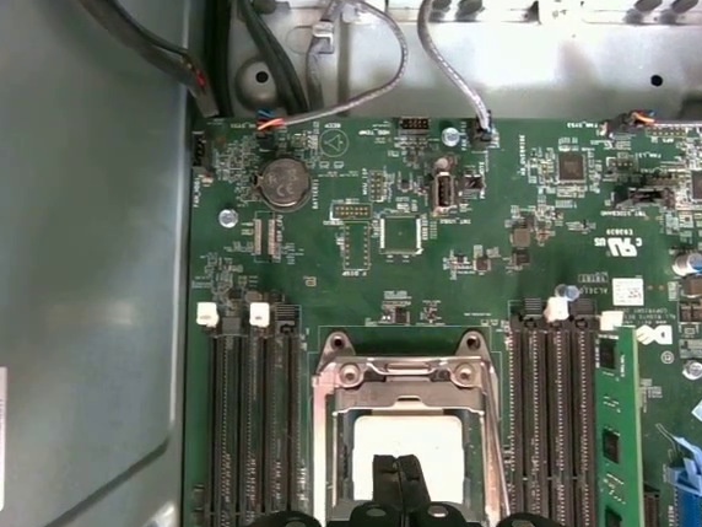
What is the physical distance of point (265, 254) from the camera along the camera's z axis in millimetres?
205

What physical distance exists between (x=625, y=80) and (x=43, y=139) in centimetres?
23.6

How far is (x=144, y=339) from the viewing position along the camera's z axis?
0.170 metres

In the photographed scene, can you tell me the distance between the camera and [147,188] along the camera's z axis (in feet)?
0.573

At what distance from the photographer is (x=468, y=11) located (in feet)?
0.748

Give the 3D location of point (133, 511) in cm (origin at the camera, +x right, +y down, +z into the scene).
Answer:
(-7.1, 8.1, 15.8)

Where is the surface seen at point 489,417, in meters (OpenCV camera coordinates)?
(0.056, 0.063, 0.195)

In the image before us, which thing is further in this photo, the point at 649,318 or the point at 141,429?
the point at 649,318

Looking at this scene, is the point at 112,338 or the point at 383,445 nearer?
the point at 112,338

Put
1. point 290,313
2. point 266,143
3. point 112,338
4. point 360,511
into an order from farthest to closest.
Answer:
point 266,143 → point 290,313 → point 112,338 → point 360,511

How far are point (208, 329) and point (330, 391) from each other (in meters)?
0.054

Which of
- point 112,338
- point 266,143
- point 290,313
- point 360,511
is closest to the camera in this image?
point 360,511

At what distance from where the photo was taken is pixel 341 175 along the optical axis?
208mm

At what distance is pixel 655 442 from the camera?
19.5 centimetres

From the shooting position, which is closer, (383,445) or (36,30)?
(36,30)

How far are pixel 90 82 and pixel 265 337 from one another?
4.23 inches

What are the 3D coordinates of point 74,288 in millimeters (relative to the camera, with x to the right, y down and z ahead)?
(-73, 6, 128)

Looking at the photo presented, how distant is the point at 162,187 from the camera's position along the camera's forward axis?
0.187 metres

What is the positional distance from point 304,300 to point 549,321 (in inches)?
3.88

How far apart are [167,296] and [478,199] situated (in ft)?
0.437

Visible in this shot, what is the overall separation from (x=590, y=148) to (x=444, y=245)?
0.077 meters

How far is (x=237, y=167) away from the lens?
0.687 ft

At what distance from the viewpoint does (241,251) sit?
206 mm
